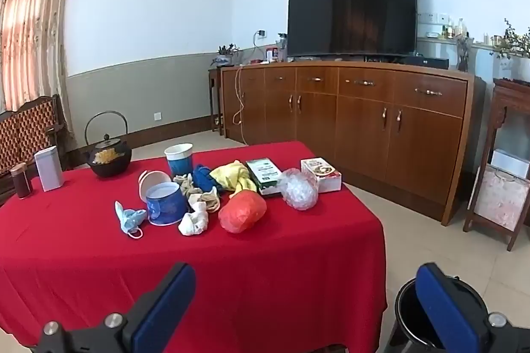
dist the black iron teapot @ (108, 155) to the pale blue face mask @ (129, 219) (millimetres): 365
the crumpled red plastic bag width (real) (millimetres): 76
dist the blue paper cup @ (166, 202) to the table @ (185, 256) (millimetres): 111
